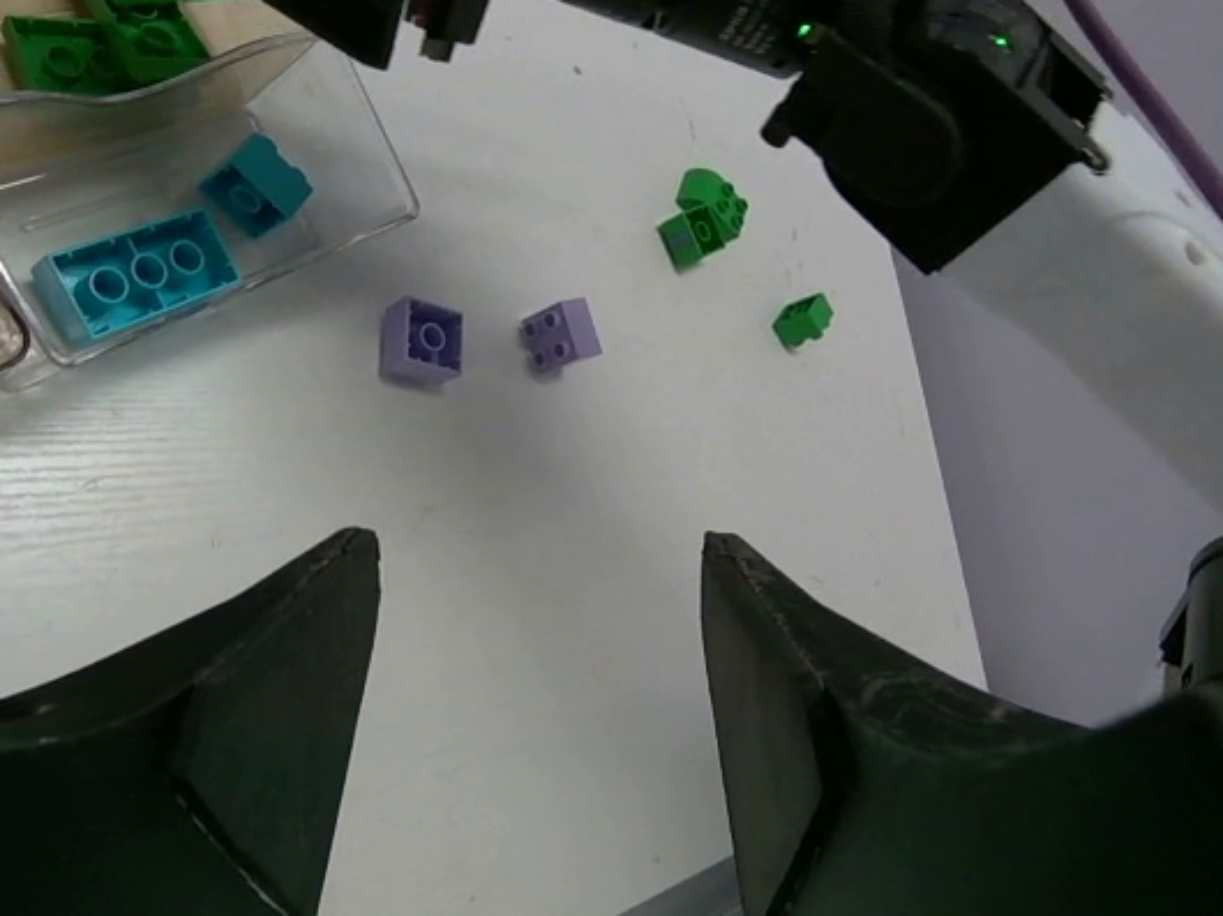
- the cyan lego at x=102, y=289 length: 6.8cm
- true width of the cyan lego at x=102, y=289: 3.2cm
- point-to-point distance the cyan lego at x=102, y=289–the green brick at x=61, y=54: 9.3cm
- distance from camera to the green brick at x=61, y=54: 33.8cm
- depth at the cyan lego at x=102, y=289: 33.1cm
